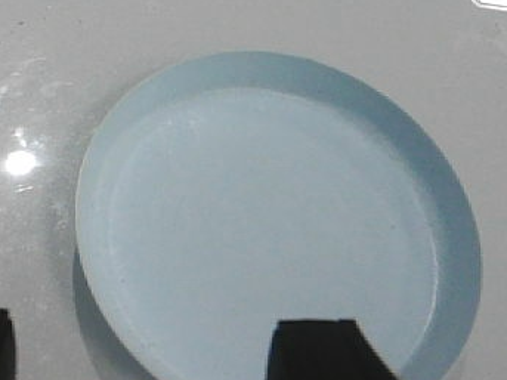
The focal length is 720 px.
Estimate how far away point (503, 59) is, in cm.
41.2
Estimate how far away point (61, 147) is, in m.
0.345
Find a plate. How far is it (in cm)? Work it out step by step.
Position in the image: (259, 190)
Opposite edges: (85, 274), (465, 193)
Apparent size = √((465 - 85)² + (274 - 193)²) = 389 px
True size ≈ 18.4 cm
Distance from the camera = focal length · true size / apparent size = 720 · 18.4 / 389 = 34.1 cm
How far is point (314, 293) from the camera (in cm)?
32.8
